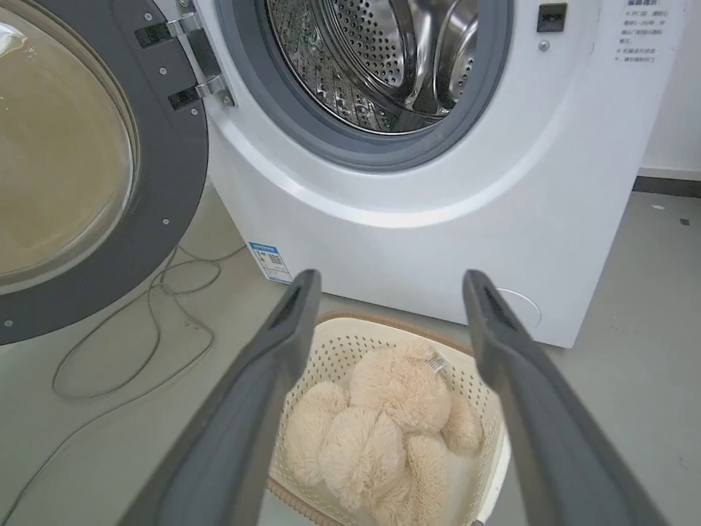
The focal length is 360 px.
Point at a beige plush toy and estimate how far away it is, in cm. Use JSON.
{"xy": [365, 444], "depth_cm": 41.3}
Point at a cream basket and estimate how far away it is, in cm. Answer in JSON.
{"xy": [352, 333], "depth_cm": 53.3}
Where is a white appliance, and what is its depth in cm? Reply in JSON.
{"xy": [420, 147], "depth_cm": 43.4}
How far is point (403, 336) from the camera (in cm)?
49.9
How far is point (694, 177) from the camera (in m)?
0.783
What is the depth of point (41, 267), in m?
0.387
